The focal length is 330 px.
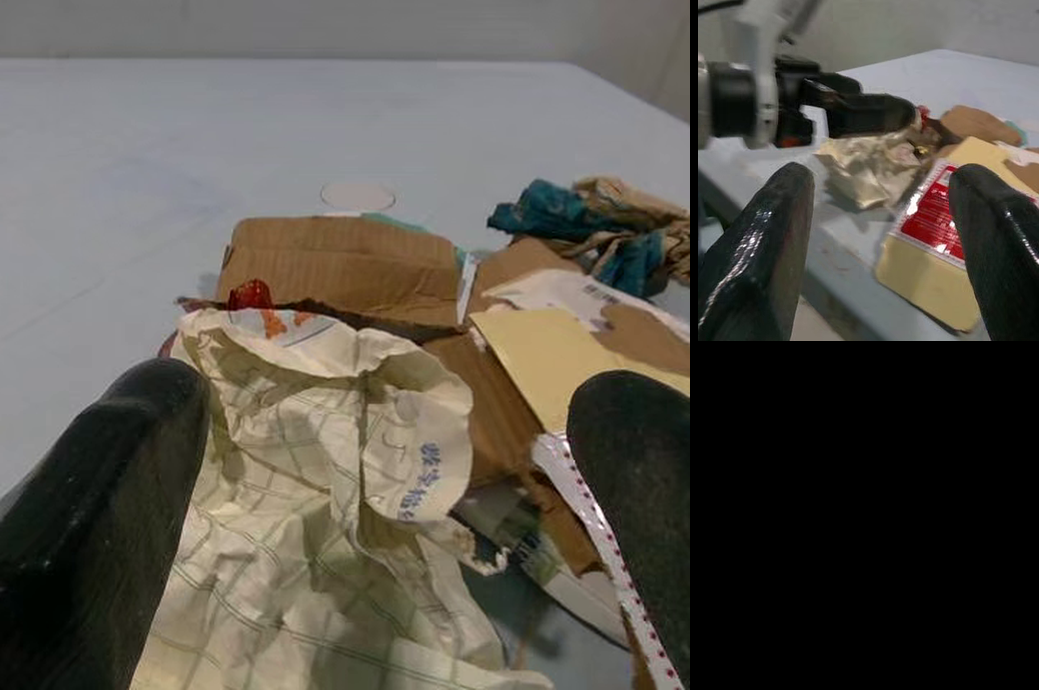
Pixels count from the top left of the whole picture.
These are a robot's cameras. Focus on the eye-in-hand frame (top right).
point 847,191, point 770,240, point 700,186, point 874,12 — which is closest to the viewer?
point 770,240

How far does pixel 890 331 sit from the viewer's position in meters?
0.20

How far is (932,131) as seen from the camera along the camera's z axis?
37.1 centimetres

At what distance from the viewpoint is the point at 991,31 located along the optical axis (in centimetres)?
85.8

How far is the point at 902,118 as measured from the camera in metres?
0.23

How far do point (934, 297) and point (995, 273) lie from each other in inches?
5.86

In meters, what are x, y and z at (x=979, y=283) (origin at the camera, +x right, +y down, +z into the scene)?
(0.028, 0.028, 0.083)

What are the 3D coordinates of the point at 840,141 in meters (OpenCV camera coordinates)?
(-0.029, -0.029, 0.319)

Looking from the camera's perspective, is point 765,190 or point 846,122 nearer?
point 765,190

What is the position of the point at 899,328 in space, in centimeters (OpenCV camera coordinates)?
(1.9, 9.6, 20.0)

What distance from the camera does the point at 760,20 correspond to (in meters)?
0.17

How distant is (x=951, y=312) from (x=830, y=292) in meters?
0.08

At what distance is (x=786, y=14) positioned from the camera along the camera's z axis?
182 millimetres

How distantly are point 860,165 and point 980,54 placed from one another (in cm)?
73.8

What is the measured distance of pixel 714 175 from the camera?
33.2cm

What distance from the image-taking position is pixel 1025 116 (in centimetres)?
49.0

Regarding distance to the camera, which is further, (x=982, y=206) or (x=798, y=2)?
(x=798, y=2)

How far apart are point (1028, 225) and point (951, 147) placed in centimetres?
25.7

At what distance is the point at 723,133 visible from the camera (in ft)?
0.62

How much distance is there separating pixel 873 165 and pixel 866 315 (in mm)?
131

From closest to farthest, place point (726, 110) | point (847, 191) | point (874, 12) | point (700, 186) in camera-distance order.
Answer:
point (726, 110), point (847, 191), point (700, 186), point (874, 12)

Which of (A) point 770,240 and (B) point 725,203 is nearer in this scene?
(A) point 770,240

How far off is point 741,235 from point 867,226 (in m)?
0.22
